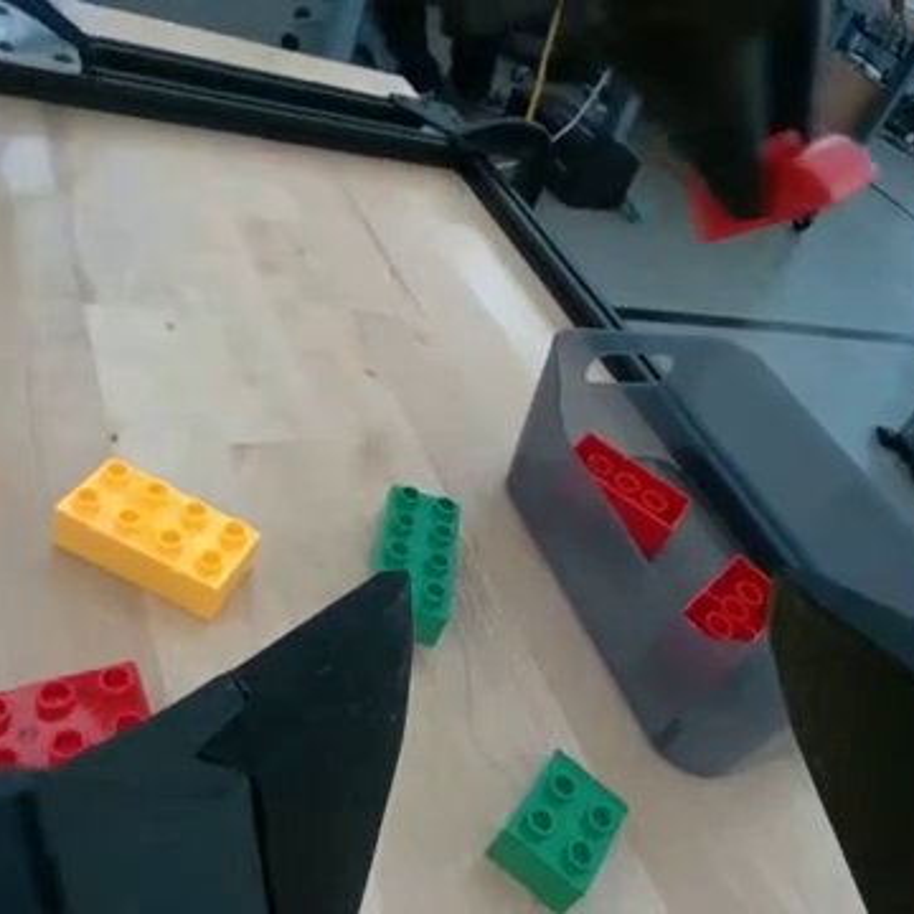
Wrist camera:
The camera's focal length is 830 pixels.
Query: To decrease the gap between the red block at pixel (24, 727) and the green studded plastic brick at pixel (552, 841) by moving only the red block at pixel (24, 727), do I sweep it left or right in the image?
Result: Right
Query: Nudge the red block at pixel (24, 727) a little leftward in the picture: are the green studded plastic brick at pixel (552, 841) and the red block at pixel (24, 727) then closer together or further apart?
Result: Further apart
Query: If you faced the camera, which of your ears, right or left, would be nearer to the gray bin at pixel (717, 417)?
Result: Left
